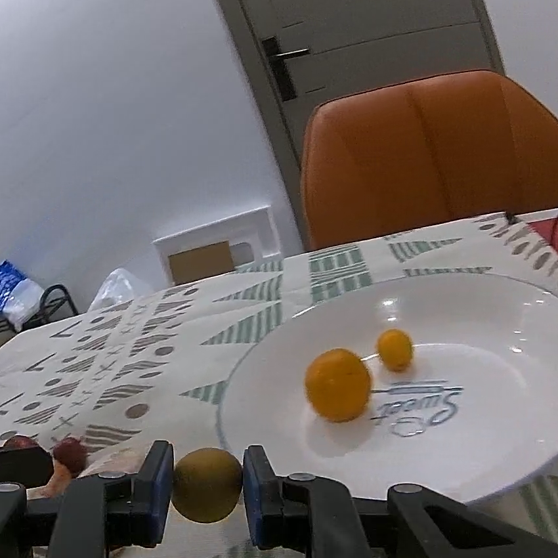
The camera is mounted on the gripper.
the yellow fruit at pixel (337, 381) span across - 4 centimeters.
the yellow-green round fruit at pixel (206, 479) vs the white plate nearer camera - The yellow-green round fruit.
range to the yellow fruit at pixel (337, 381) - 25 centimeters.
